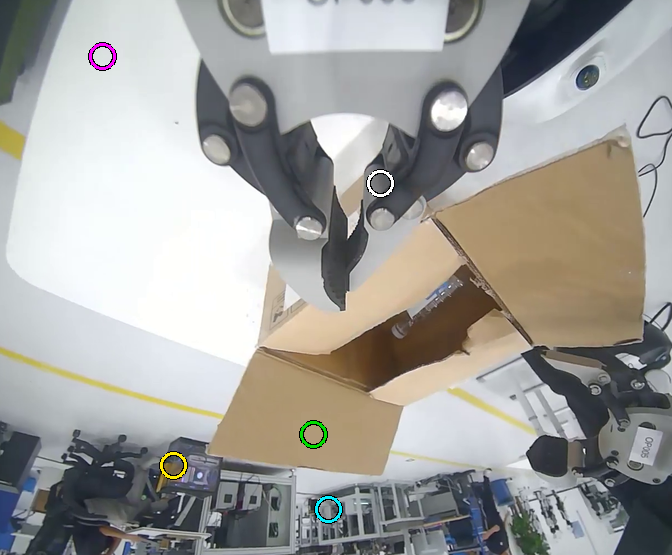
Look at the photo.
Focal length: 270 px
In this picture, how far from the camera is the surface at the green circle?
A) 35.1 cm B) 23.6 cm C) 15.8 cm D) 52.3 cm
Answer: A
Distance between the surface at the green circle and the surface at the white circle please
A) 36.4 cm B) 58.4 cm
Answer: A
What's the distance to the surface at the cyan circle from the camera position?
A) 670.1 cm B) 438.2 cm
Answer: B
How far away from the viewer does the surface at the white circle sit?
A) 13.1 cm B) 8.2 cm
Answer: B
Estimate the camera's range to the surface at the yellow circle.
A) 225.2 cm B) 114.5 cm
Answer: A
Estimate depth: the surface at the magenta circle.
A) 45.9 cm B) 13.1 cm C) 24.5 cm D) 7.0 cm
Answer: C
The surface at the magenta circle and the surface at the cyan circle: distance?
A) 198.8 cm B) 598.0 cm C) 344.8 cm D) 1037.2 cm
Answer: B
